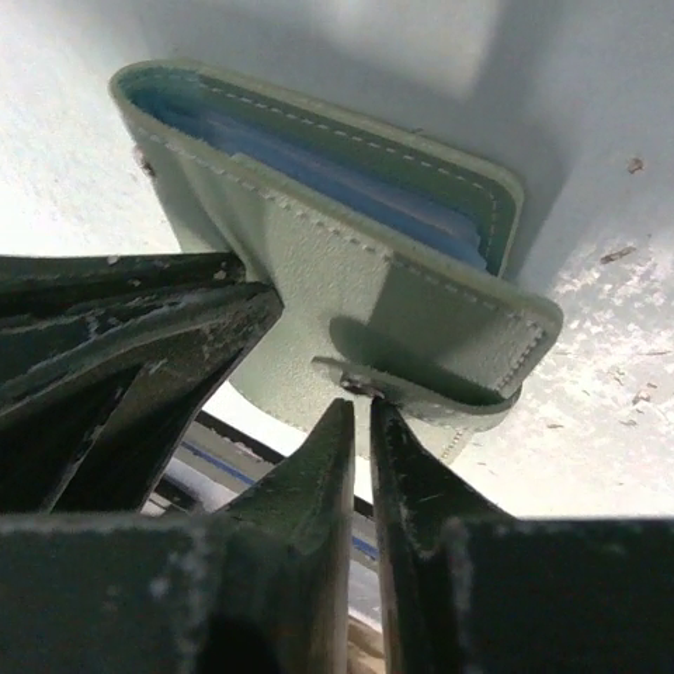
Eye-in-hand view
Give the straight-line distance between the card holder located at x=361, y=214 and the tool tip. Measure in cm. 6.3
